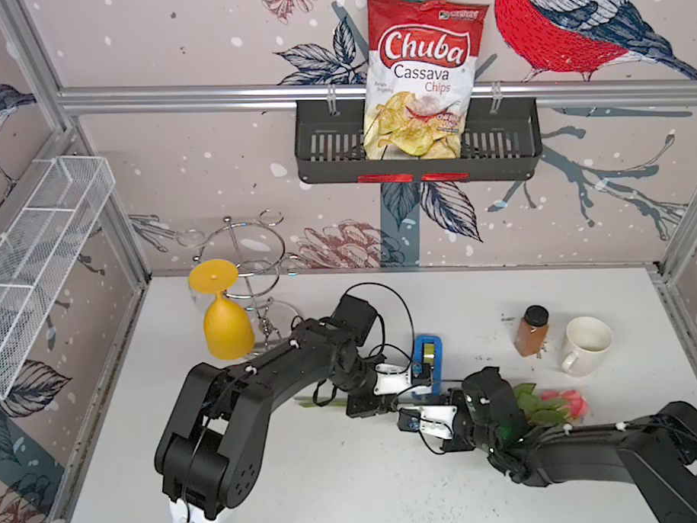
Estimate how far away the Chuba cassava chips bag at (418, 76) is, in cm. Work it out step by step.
Physical span ≈ 16.8 cm
Opposite edges: (364, 75), (472, 78)
Apparent span = sqrt((472 - 364)^2 + (78 - 75)^2) = 108 px
Focal length ≈ 550 px
Distance from the camera = focal length * physical span / apparent span = 550 * 16.8 / 108 = 85.6 cm
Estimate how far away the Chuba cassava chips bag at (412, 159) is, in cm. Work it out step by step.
Physical span ≈ 15.4 cm
Opposite edges: (365, 158), (458, 160)
Apparent span = sqrt((458 - 365)^2 + (160 - 158)^2) = 93 px
Distance from the camera = focal length * physical span / apparent span = 550 * 15.4 / 93 = 91.1 cm
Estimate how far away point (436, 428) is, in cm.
83.9
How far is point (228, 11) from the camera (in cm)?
87.3
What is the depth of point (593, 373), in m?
1.052
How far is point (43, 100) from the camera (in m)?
0.931
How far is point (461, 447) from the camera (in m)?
0.887
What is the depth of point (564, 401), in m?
0.946
